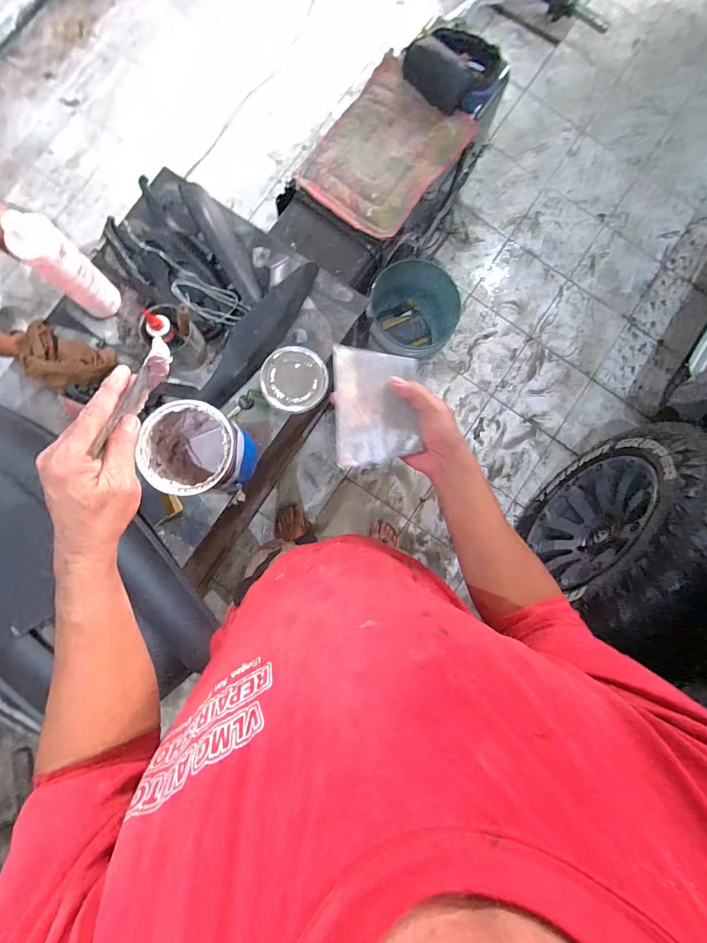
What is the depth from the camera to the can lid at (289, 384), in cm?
86.2
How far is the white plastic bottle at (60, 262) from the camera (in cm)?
74.2
